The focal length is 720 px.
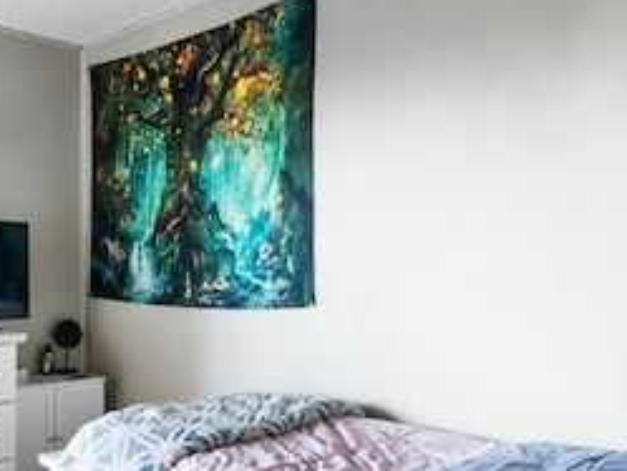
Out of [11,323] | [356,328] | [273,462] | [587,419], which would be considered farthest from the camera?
[11,323]

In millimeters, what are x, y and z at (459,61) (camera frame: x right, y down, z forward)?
(467, -603, 2778)

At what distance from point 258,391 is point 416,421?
720mm

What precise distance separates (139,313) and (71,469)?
62.5 inches

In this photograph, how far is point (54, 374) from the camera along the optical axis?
3698mm

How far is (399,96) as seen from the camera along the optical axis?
9.52 feet

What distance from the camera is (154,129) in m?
3.65

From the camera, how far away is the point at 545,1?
262cm

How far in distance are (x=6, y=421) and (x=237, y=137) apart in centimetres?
167

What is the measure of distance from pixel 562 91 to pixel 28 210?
8.50 feet

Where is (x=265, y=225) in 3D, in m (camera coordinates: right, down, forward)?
(-0.23, -0.04, 3.20)

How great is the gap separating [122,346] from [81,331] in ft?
1.03

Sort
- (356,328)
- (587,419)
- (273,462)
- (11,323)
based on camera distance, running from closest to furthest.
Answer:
(273,462), (587,419), (356,328), (11,323)

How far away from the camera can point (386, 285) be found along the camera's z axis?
290 centimetres

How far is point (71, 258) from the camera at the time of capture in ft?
13.0

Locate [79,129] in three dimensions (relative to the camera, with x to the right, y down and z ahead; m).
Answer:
(-1.37, -0.62, 4.05)

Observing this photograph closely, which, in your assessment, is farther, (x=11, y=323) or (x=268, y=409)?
(x=11, y=323)

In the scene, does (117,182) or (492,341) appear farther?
(117,182)

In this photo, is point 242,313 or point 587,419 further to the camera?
point 242,313

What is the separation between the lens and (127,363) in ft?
12.4

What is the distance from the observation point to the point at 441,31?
9.26ft

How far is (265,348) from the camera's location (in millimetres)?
3217

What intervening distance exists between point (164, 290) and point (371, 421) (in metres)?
1.32
